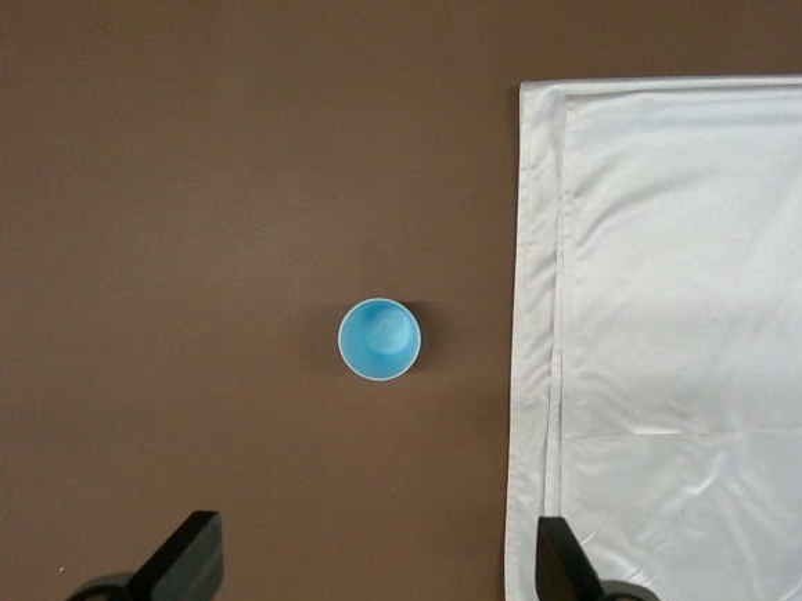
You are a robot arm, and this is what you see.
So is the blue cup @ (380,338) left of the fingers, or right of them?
Pretty sure it's left.
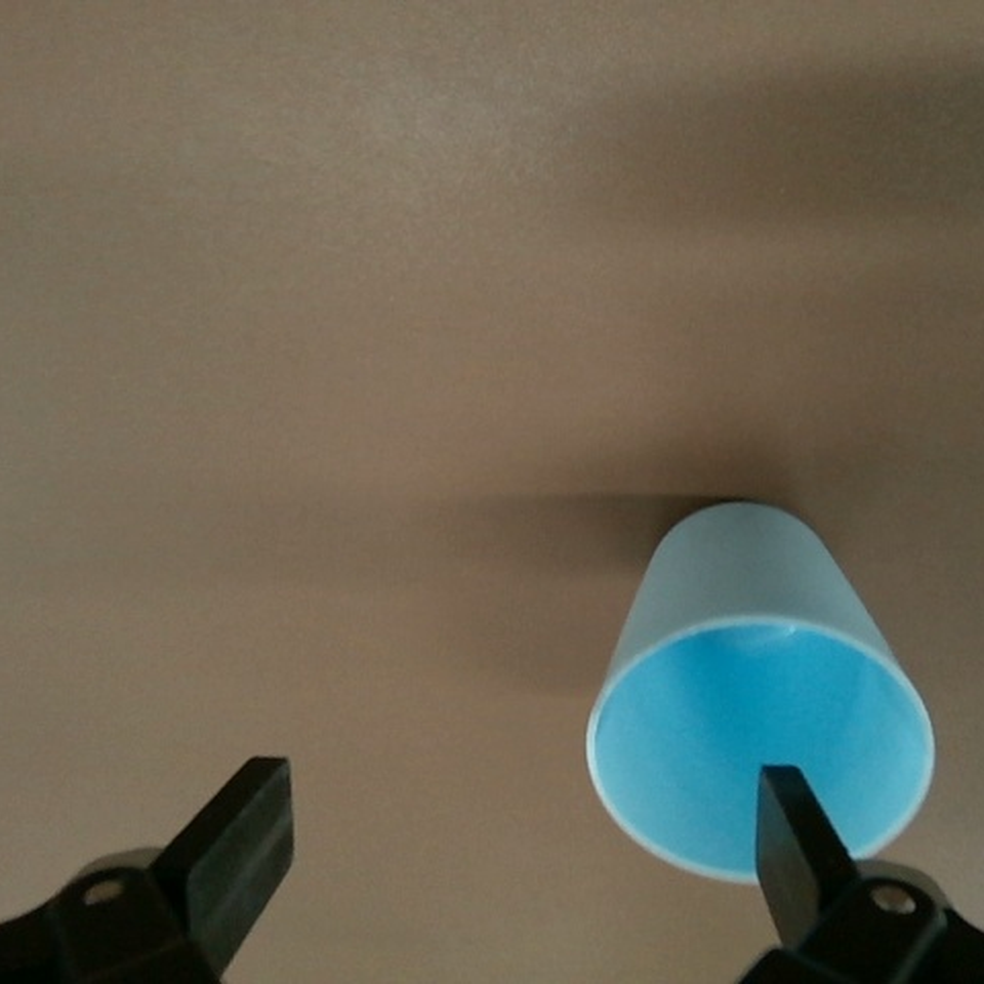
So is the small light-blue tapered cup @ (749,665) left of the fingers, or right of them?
Pretty sure it's right.
